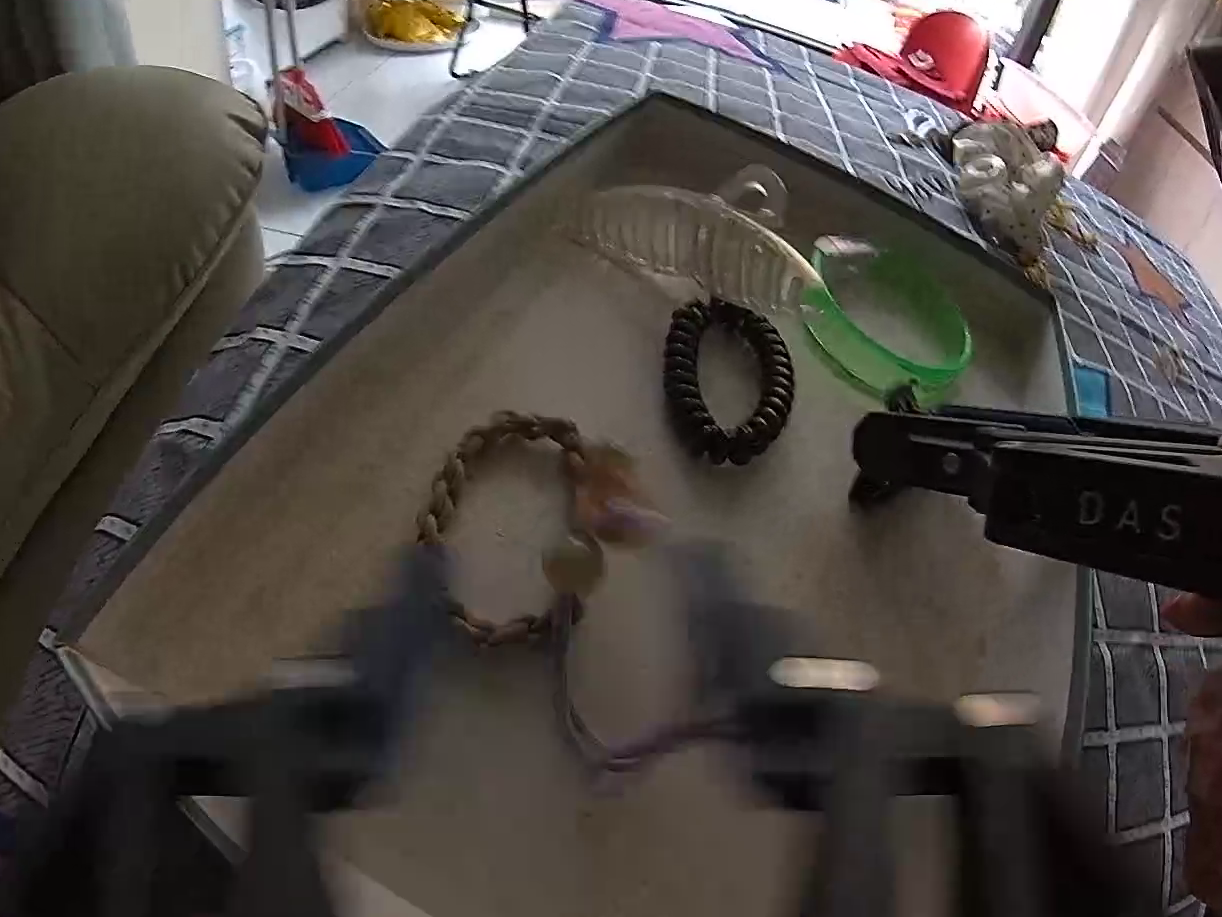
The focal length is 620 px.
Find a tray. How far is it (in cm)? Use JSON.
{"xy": [518, 884], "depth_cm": 9.9}
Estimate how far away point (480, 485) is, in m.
0.155
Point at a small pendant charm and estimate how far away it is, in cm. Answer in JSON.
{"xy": [573, 568], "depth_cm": 14.1}
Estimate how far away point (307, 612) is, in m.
0.127
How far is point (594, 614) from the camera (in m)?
0.138
